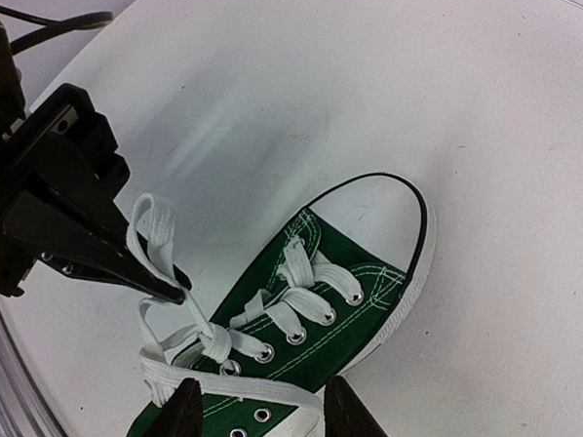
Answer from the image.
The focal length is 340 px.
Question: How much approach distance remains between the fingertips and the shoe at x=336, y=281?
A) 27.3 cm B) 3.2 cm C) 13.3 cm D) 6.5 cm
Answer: D)

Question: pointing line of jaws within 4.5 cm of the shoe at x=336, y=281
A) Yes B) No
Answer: A)

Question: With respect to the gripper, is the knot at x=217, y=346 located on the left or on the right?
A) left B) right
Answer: A)

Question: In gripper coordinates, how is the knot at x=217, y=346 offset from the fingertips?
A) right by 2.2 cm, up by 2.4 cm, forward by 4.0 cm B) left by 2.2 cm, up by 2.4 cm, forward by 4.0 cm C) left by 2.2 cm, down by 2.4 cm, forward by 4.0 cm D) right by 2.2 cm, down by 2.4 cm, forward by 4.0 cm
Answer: C)

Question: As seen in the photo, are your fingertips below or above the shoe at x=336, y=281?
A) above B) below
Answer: B)

